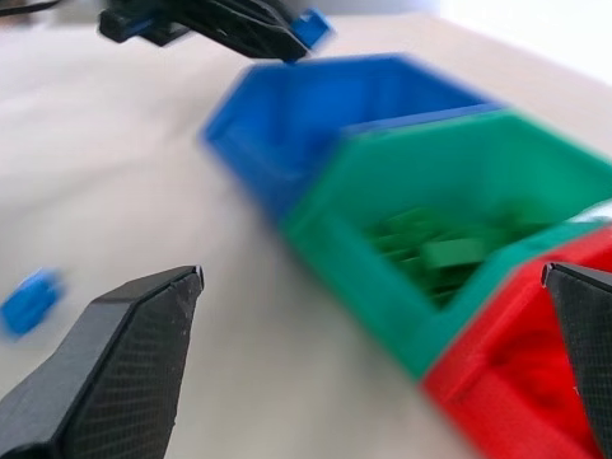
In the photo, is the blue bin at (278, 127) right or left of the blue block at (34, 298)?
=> right
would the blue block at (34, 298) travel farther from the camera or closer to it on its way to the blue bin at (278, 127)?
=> farther
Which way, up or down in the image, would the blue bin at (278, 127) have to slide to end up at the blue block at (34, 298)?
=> down
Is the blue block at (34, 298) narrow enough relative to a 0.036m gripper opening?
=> Yes.
